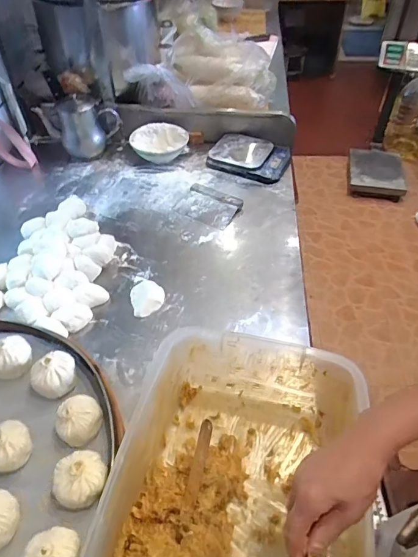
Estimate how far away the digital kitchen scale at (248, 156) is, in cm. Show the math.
Edge pixels: (213, 146), (288, 167)
Actual span ≈ 21.5 cm
Apparent span = √((288 - 213)² + (167 - 146)²) = 78 px
Focal length ≈ 410 px
Distance = focal length · actual span / apparent span = 410 · 21.5 / 78 = 113.0 cm
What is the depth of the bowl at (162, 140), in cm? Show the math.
Edge pixels: (128, 140), (189, 140)
Actual span ≈ 16.5 cm
Apparent span = 189 - 128 = 61 px
Distance = focal length · actual span / apparent span = 410 · 16.5 / 61 = 110.9 cm
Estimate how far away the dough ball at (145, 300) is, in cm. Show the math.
Edge pixels: (144, 279), (144, 318)
Actual span ≈ 7.7 cm
Apparent span = 318 - 279 = 39 px
Distance = focal length · actual span / apparent span = 410 · 7.7 / 39 = 80.9 cm
